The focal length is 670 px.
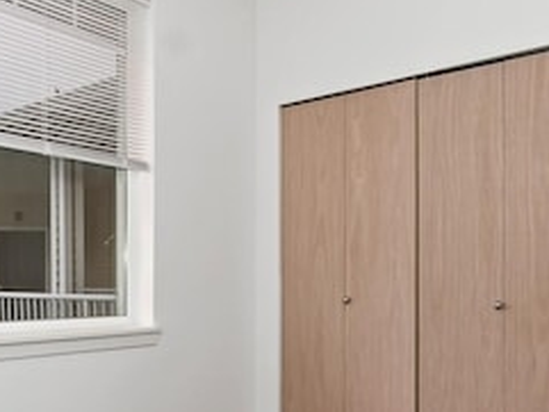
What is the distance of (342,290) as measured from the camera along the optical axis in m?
3.36

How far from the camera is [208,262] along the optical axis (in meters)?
3.43

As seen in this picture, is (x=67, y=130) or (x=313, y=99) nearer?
(x=67, y=130)

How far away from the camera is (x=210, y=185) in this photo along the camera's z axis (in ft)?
11.4

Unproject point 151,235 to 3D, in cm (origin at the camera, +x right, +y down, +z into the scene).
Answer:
(-58, 15, 315)

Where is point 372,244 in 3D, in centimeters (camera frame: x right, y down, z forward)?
(47, 20, 328)

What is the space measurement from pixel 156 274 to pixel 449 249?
1.35m

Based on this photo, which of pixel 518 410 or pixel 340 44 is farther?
pixel 340 44

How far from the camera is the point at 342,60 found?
3485mm

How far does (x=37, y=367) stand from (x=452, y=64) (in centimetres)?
219

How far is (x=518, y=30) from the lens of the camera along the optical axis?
2910 millimetres

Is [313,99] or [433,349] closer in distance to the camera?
[433,349]

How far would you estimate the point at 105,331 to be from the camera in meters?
2.89

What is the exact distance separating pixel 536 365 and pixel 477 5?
1554mm

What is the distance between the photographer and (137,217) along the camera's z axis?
320 centimetres

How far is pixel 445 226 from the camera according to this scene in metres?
3.04

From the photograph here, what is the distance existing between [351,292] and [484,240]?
717 millimetres

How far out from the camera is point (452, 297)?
2.99 m

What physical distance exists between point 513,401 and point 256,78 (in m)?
2.16

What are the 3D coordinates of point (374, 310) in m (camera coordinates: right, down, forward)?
(0.48, 0.52, 3.24)

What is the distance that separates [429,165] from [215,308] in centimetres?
128
